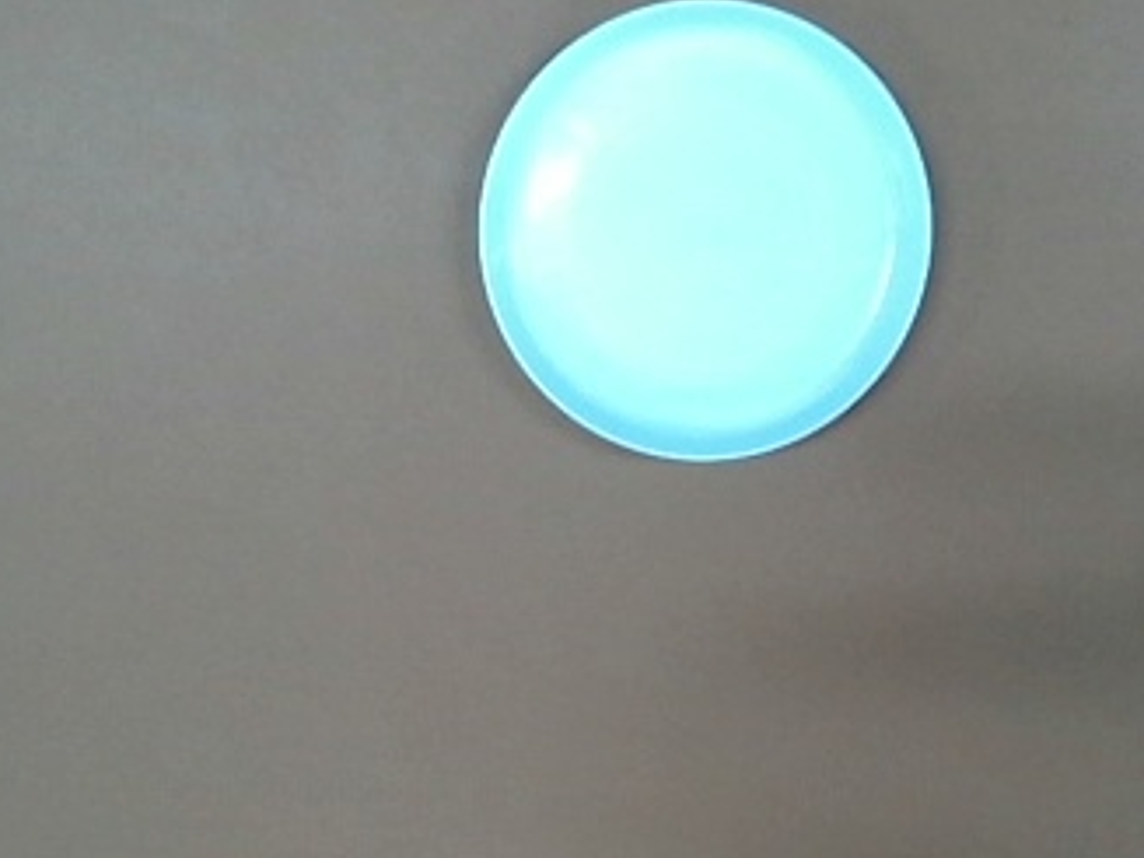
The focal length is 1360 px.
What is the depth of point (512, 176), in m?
0.56
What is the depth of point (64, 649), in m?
0.61
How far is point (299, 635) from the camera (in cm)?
61.0
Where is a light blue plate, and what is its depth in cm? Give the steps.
Position in the image: (704, 183)
Edge pixels: (704, 1), (704, 460)
Size in the image = 460 - 1 = 459 px
Physical size ≈ 18.5 cm
Distance = focal length · physical size / size in the image = 1360 · 18.5 / 459 = 54.8 cm
